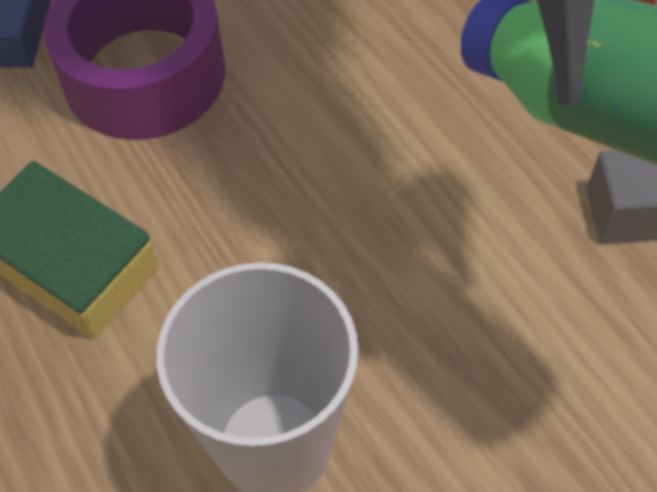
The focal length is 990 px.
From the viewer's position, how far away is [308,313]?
436mm

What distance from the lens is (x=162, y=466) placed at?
1.613 ft

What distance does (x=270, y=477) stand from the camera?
1.422 ft

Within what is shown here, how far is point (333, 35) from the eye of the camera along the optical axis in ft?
2.105

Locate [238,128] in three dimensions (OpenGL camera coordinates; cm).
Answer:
(-5.5, 7.1, -60.4)

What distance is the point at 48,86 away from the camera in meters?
0.625

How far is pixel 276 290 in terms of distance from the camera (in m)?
0.432

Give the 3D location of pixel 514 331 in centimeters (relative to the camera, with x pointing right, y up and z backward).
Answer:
(9.8, -4.6, -52.9)

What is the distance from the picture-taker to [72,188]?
1.766 ft

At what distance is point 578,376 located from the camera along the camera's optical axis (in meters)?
0.515

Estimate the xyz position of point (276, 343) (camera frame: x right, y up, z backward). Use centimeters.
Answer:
(-2.5, -4.7, -46.7)

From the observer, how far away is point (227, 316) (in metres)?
0.442
